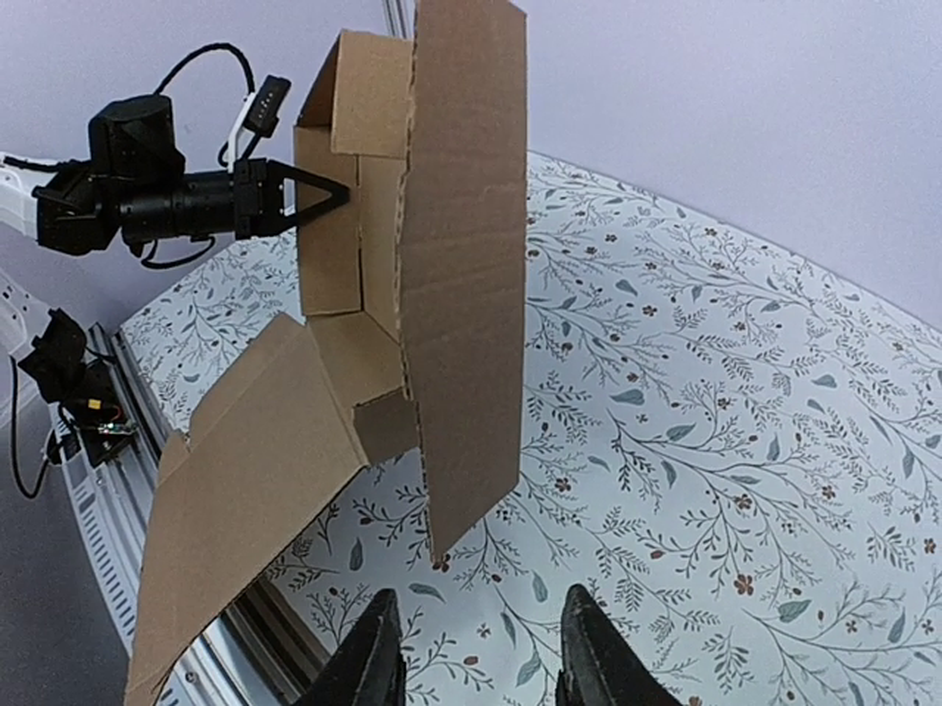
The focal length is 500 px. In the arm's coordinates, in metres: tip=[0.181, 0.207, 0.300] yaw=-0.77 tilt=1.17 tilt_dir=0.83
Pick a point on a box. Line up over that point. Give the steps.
Box: at (436, 243)
Spot straight below the gripper: (506, 690)
Offset right in the picture ~ -0.009 m
Offset up in the picture ~ 0.094 m
Picture right, in the arm's axes = (cos(yaw), sin(yaw)) = (cos(-0.77), sin(-0.77)) = (0.718, -0.696)
Picture up, in the arm's axes = (-sin(yaw), cos(yaw)) = (0.696, 0.718)
Move = offset right * picture right + offset up * picture up = -0.009 * (0.718, -0.696) + 0.094 * (0.696, 0.718) = (0.059, 0.074) m
New position = tip + move = (0.181, 0.207) + (0.059, 0.074) = (0.240, 0.281) m
Length of the move = sqrt(0.059**2 + 0.074**2) = 0.095 m
Lined up before moving (within 0.02 m)? 0.095 >= 0.02, so no
